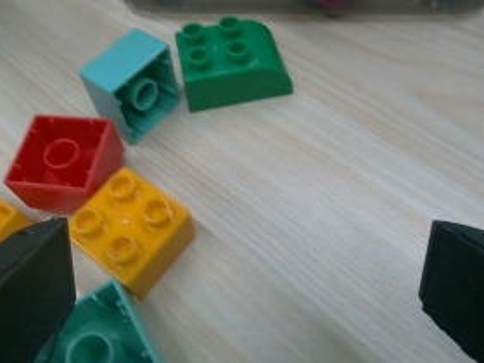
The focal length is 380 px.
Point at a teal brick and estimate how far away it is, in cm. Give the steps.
Position in the image: (130, 82)
Edge pixels: (106, 51), (164, 115)
Size in the image = √((164 - 106)² + (115 - 51)²) = 86 px
Actual size ≈ 3.6 cm
Distance from the camera = focal length × actual size / size in the image = 380 × 3.6 / 86 = 15.9 cm
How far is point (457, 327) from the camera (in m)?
0.078
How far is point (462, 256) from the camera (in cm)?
7.6
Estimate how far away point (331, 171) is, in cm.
15.0
